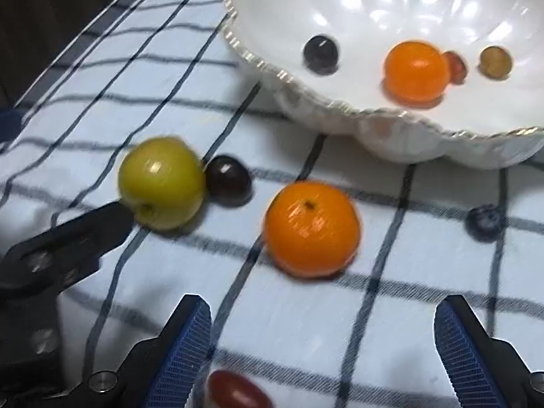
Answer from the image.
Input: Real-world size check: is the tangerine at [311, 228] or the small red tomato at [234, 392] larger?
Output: the tangerine
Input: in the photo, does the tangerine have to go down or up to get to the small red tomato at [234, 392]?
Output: down
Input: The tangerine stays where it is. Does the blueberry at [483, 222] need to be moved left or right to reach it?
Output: left
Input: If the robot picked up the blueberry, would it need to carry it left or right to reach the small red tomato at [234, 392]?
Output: left
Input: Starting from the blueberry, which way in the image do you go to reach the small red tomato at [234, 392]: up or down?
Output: down
